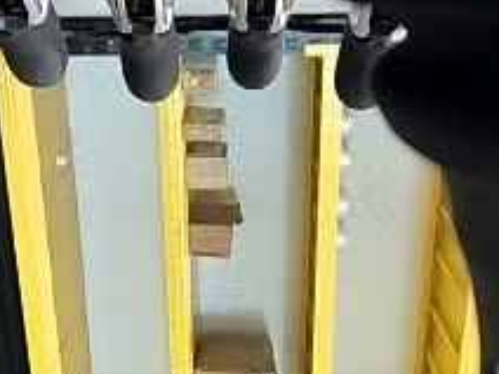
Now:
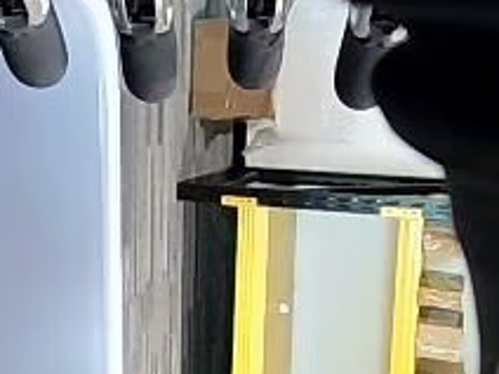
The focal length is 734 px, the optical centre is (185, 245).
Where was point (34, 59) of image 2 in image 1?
on the gripper
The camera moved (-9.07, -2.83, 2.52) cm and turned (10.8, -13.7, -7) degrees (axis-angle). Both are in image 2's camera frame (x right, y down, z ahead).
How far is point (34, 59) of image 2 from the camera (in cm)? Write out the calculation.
Match in image 1: it moves with the camera, so can't triangulate
Estimated depth ≈ 16.6 cm
